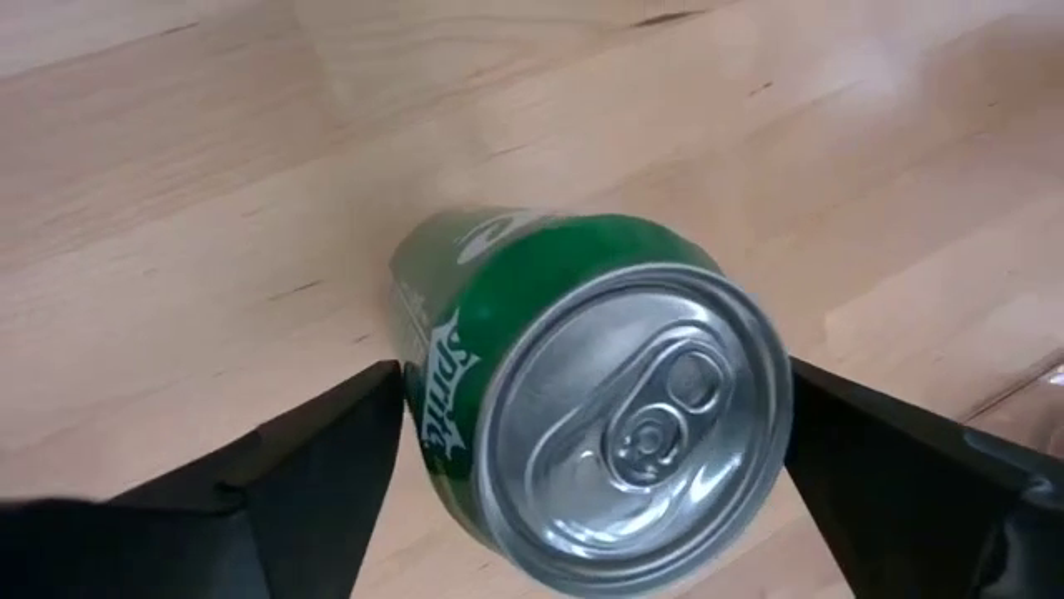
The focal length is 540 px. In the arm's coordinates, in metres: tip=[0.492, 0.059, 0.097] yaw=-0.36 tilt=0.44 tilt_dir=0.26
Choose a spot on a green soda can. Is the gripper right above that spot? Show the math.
Green soda can: pixel (566, 400)
Where the gripper would land: (578, 391)
Error right in the image ≈ -0.011 m
Error up in the image ≈ 0.003 m
Image right, in the arm's axes = (cos(yaw), sin(yaw)) = (cos(-0.36), sin(-0.36)) = (0.936, -0.352)
Image up, in the arm's axes = (-sin(yaw), cos(yaw)) = (0.352, 0.936)
Move = error right × image right + error up × image up = -0.011 × (0.936, -0.352) + 0.003 × (0.352, 0.936) = (-0.009, 0.007) m
Target = tip + move = (0.492, 0.059) + (-0.009, 0.007) = (0.483, 0.066) m
Distance to move = √((-0.009)² + 0.007²) = 0.011 m
Lined up (within 0.02 m)? 0.011 < 0.02, so yes
